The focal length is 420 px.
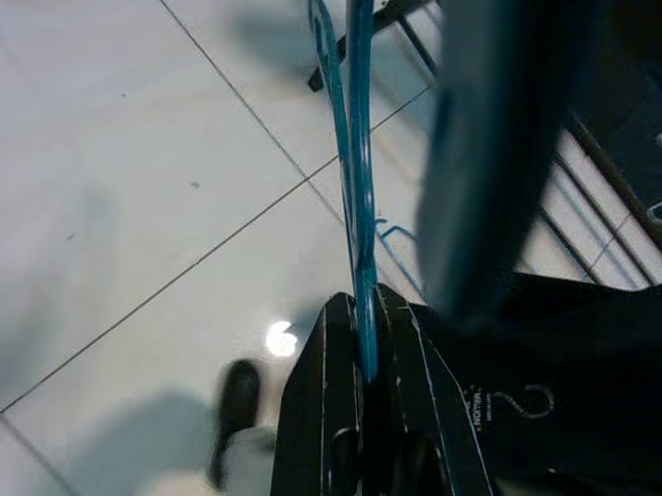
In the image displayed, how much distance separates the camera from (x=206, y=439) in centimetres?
60.4

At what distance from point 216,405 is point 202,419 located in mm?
26

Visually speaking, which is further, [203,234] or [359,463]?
[203,234]

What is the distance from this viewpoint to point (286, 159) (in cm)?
75.3

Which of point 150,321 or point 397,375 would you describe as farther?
point 150,321

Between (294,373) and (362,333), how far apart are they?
0.01m

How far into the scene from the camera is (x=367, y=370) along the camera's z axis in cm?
7.8

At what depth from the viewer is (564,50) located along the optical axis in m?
0.09

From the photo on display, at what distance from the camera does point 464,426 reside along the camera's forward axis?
0.222 feet

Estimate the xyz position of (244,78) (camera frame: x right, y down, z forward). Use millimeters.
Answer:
(-163, -306, 768)

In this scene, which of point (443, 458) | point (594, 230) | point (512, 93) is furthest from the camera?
point (594, 230)

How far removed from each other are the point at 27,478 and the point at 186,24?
0.74 m

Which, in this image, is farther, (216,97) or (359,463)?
(216,97)

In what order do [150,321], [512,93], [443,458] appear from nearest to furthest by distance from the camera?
[443,458] < [512,93] < [150,321]

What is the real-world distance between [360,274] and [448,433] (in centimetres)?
3.4

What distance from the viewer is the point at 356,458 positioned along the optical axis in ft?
0.22

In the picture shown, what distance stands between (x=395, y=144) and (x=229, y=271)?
1.317ft

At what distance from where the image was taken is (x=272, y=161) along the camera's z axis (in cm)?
74.4

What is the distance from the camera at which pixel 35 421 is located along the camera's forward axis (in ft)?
1.84

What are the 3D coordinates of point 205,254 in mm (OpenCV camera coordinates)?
(-201, 13, 660)

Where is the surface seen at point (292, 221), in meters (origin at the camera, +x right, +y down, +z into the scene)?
(-0.073, -0.043, 0.729)

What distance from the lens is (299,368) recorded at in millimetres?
79

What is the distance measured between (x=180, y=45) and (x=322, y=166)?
330 mm
